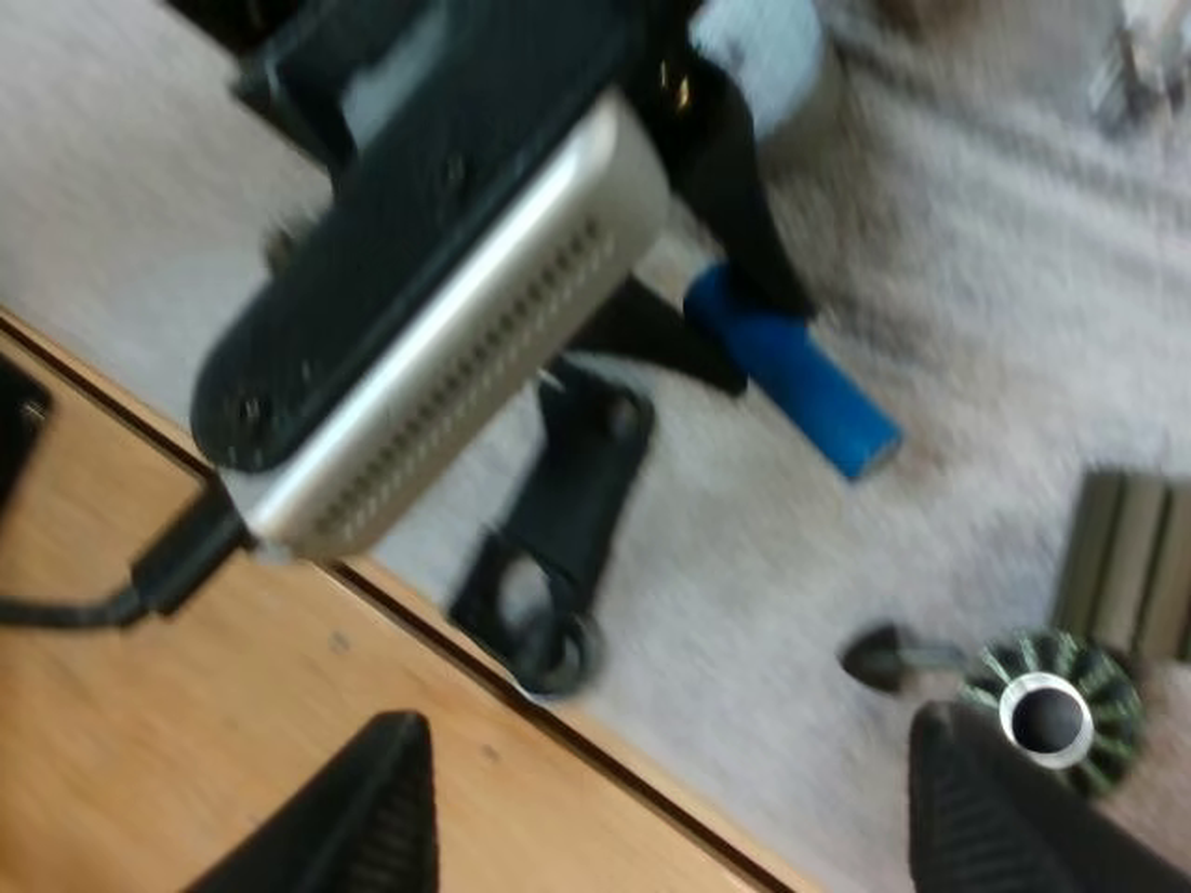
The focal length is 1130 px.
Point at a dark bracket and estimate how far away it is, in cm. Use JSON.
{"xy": [561, 525], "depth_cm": 34.7}
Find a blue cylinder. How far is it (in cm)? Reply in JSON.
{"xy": [771, 345], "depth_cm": 27.7}
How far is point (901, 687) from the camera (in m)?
0.300
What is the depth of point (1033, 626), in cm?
29.8
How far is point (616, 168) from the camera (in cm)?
15.7
